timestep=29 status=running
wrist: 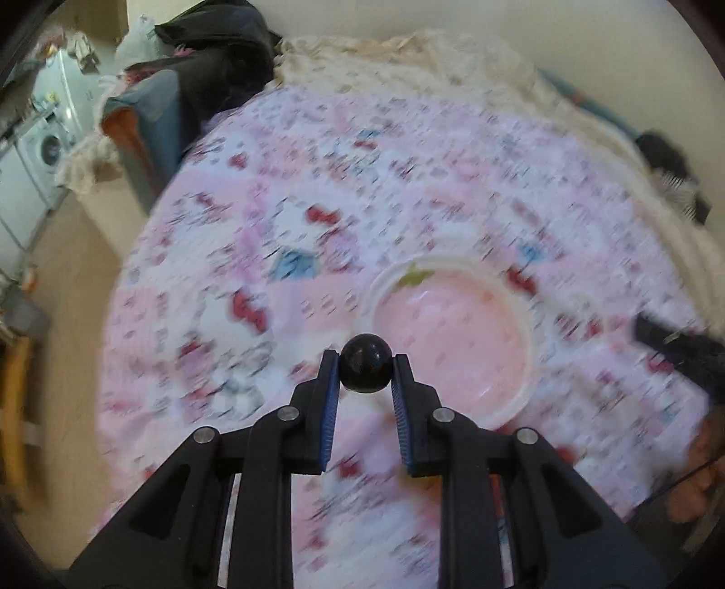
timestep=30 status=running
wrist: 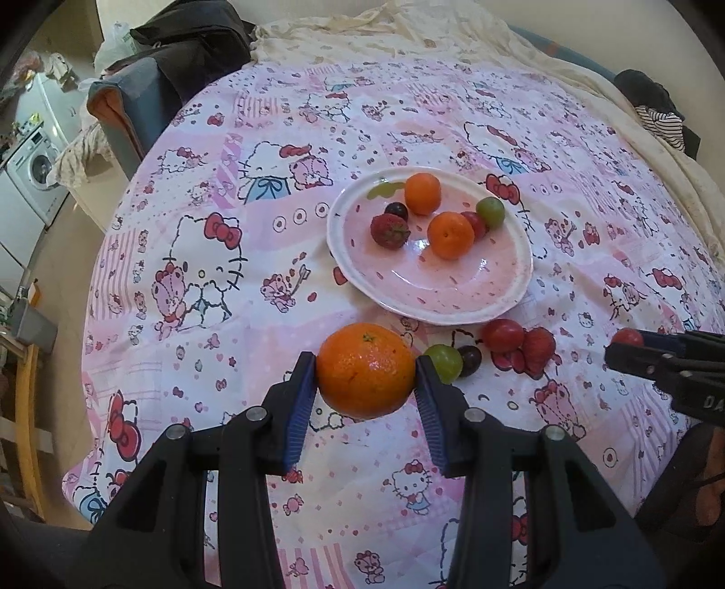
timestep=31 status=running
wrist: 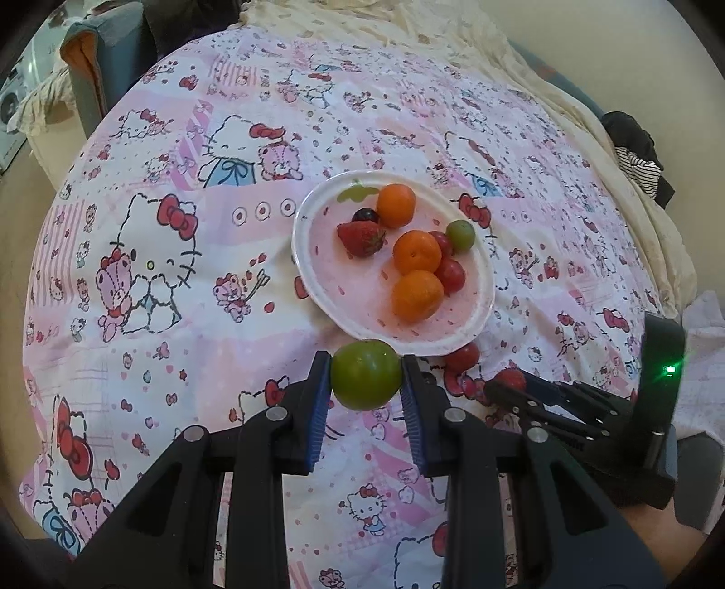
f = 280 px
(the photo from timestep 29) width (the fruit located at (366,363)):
2.2 cm.
